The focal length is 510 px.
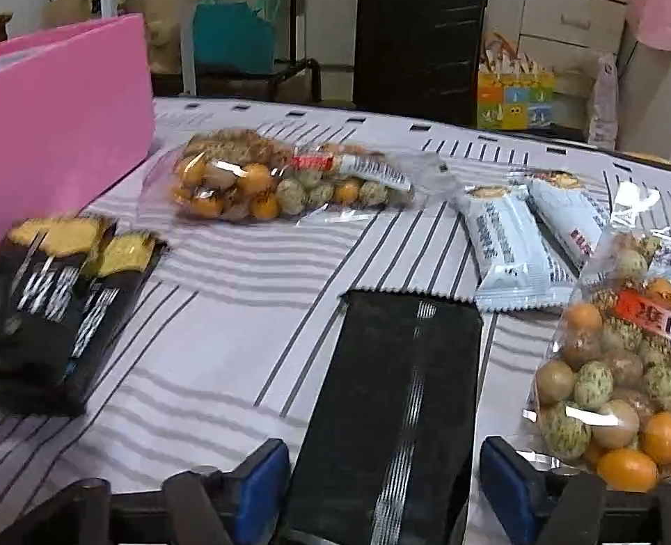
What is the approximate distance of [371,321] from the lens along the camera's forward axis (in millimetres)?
157

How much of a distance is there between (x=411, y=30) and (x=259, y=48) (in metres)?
0.44

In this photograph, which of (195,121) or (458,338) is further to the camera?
(195,121)

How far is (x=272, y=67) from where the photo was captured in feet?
5.03

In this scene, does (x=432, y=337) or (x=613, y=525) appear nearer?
(x=613, y=525)

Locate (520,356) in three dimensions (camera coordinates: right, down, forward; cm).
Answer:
(7.2, 3.2, 19.1)

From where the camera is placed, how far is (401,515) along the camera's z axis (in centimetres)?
11.1

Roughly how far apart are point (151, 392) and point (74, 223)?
0.10 m

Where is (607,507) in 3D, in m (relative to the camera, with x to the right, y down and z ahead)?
(0.047, 0.040, 0.075)

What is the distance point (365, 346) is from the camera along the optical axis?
0.15m

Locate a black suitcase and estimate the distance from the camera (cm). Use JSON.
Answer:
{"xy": [419, 32], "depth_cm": 133.6}

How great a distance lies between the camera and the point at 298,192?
0.27 m

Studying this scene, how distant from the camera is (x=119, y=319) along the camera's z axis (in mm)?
208

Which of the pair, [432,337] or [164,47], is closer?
[432,337]

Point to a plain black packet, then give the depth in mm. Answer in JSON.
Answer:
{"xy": [391, 408], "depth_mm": 132}

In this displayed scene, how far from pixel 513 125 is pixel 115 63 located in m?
1.47

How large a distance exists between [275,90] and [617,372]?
4.538 feet

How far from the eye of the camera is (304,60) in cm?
153.6

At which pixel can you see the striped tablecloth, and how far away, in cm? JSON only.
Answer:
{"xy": [224, 352], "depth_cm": 19.8}

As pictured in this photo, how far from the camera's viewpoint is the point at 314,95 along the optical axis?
1.70 meters

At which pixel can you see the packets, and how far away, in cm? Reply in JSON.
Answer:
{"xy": [71, 296], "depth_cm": 19.2}
